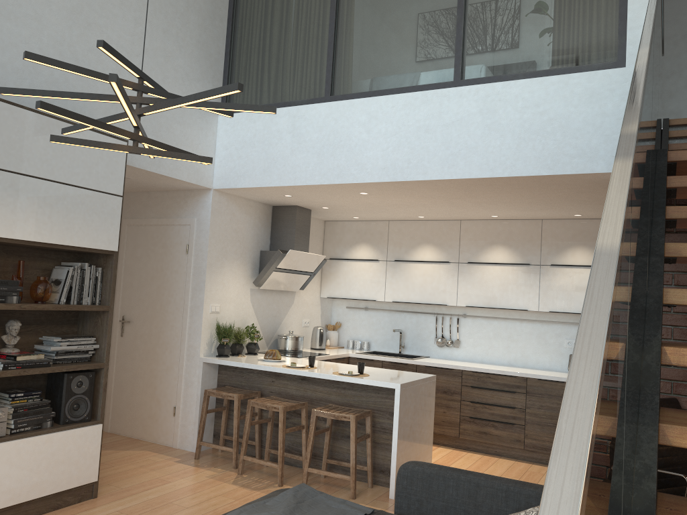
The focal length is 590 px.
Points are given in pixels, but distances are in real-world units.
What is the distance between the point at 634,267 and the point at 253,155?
4.54 metres

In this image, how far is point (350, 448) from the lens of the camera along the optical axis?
14.5 ft

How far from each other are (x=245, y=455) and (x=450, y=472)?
2331mm

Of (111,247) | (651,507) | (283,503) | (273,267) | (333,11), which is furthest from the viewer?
(273,267)

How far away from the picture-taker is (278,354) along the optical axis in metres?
5.50

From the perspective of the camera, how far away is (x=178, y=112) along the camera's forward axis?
5112 mm

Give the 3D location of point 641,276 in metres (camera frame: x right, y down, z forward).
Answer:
(0.72, 0.05, 1.44)

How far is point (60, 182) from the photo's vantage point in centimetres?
377

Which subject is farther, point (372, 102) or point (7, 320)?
point (372, 102)

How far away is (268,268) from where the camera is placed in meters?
5.95

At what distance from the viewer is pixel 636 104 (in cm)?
106

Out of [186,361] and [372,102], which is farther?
[186,361]

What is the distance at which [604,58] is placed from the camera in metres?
4.03

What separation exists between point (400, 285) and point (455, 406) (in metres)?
1.47

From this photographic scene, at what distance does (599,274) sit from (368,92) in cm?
445

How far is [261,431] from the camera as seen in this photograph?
17.4ft

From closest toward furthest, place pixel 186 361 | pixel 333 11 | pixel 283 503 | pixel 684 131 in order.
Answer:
pixel 283 503, pixel 684 131, pixel 333 11, pixel 186 361

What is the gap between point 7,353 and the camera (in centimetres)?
366

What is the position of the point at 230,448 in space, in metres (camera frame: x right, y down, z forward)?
(-0.95, 1.60, 4.98)

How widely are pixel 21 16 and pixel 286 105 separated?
2112 millimetres

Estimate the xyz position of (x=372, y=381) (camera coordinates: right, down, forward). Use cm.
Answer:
(22, 96, 459)

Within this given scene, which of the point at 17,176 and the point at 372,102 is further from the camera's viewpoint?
the point at 372,102

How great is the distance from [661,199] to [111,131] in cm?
217
